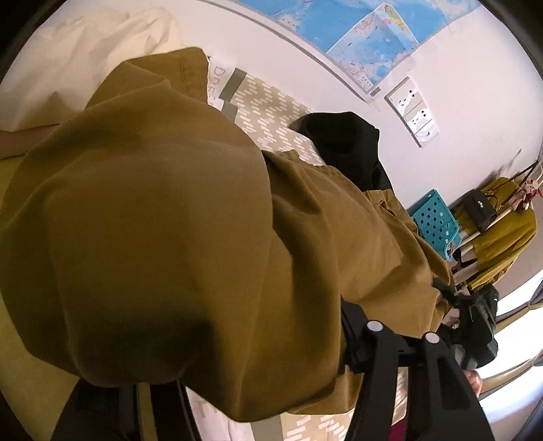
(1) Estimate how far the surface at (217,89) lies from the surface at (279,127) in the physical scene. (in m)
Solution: around 0.128 m
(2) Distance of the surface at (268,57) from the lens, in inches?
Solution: around 10.3 in
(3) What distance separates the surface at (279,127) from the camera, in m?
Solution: around 0.310 m
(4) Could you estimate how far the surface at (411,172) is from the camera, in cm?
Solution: around 58.9 cm
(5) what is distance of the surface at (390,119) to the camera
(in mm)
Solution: around 395 mm
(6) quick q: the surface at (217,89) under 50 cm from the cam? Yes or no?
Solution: yes
